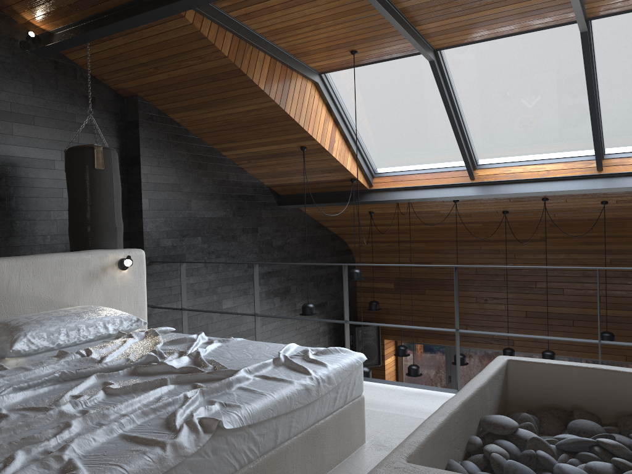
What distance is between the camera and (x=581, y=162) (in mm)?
5745

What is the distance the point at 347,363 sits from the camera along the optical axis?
8.08 feet

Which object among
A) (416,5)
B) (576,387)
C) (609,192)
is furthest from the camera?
(609,192)

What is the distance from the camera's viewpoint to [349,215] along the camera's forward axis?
8.02m

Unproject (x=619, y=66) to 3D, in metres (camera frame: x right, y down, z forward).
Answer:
(2.71, -1.51, 4.89)

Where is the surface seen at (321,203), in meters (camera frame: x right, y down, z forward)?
(0.08, -0.43, 7.28)

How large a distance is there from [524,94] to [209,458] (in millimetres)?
4912

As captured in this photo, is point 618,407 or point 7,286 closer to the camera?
point 618,407

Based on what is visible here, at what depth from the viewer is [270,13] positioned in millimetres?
4635

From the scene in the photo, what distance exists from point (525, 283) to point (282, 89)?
487cm

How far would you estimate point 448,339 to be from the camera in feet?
28.7

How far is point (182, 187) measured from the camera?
241 inches

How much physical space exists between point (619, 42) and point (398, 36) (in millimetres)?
1893

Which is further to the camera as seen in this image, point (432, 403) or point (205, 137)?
point (205, 137)

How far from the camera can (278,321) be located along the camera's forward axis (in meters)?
7.61

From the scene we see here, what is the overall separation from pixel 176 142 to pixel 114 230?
180cm

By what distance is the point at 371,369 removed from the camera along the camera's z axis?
9.51 metres

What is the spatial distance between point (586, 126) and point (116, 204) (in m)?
4.55

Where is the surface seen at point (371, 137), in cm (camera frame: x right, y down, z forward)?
(67, -118, 660)

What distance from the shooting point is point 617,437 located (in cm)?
210

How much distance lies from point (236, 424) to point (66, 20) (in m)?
4.13

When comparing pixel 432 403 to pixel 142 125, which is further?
pixel 142 125

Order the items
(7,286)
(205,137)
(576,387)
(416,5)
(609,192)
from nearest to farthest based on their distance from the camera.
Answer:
(576,387)
(7,286)
(416,5)
(609,192)
(205,137)
